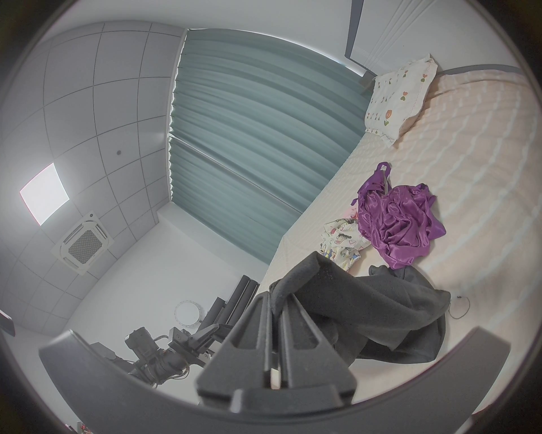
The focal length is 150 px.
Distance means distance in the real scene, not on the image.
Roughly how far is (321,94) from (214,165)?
1.695m

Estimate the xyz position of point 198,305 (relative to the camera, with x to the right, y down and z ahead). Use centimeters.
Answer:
(-136.9, 167.2, 236.2)

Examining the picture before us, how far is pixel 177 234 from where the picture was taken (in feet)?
9.425

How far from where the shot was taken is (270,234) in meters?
2.544

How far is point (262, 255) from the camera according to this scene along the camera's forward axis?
3032 millimetres

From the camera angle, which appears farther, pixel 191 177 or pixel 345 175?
pixel 191 177

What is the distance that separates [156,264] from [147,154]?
2.110 meters

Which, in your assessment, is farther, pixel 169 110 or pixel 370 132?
pixel 169 110

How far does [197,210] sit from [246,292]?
76.72 inches

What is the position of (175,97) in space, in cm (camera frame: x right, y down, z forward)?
(-140.5, -177.0, 153.5)

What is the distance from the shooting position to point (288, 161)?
65.67 inches

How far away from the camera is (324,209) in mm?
999

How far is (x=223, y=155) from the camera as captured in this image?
1910 mm

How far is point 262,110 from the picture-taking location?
139.5cm

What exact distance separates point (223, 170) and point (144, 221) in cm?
216.7

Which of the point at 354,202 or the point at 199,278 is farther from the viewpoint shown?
the point at 199,278

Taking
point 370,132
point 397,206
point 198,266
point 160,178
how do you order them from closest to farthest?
point 397,206 → point 370,132 → point 160,178 → point 198,266

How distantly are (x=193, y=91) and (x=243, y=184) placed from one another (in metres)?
1.496

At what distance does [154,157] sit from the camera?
1993mm

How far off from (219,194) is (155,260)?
198.5 cm

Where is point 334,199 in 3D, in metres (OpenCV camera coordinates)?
(0.419, -0.119, 0.905)

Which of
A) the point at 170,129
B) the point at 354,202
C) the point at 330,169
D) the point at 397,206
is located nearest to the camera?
the point at 397,206

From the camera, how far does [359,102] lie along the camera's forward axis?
104.8 centimetres
